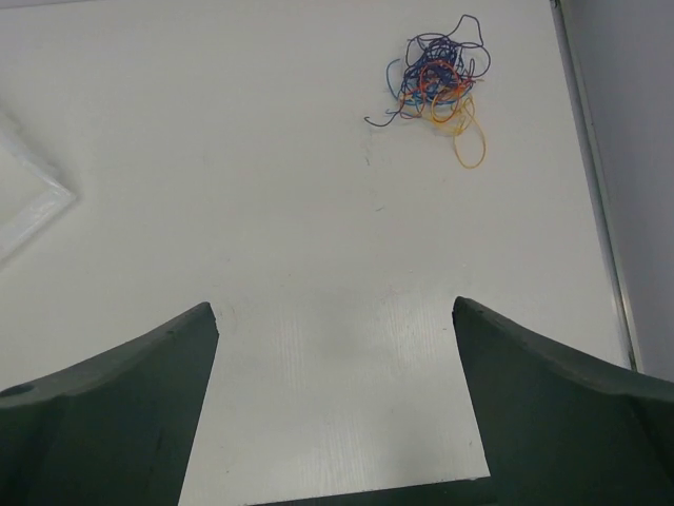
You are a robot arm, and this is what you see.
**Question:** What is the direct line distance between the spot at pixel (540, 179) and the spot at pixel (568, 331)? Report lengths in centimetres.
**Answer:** 21.7 centimetres

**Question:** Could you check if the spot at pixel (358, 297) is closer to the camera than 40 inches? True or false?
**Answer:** true

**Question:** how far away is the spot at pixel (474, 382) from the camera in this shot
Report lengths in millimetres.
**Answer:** 127 millimetres

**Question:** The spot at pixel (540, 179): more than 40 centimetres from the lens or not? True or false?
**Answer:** true

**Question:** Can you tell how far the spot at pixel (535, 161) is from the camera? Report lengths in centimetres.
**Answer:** 59.3 centimetres

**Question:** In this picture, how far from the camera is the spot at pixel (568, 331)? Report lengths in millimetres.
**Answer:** 545 millimetres

